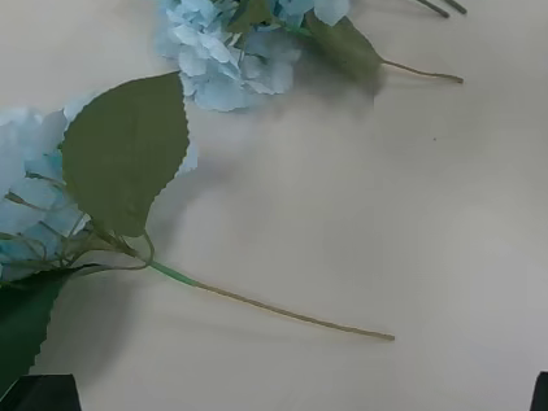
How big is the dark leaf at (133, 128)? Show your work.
True span ≈ 8.9 cm
Edge pixels: (87, 212), (163, 75)
Span in pixels = √((163 − 87)² + (212 − 75)²) = 157 px
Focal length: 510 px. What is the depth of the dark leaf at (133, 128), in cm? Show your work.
Distance from the camera = focal length × true span ÷ span in pixels = 510 × 8.9 ÷ 157 = 28.9 cm
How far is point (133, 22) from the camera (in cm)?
45.4
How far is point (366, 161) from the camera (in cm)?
43.9
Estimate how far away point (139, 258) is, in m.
0.337
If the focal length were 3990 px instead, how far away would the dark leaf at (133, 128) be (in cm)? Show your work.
Distance from the camera = focal length × true span ÷ span in pixels = 3990 × 8.9 ÷ 157 = 226.2 cm
